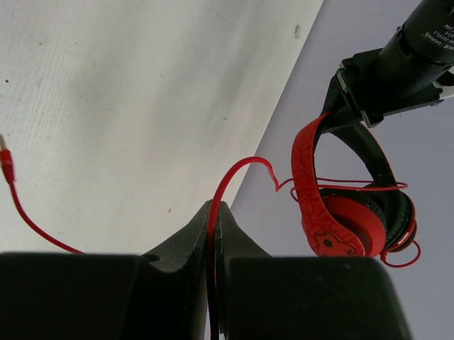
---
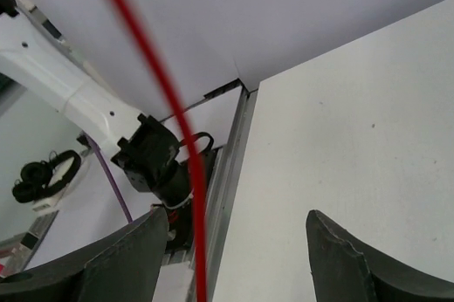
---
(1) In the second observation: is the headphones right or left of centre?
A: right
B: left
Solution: B
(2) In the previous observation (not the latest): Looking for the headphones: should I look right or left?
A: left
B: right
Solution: B
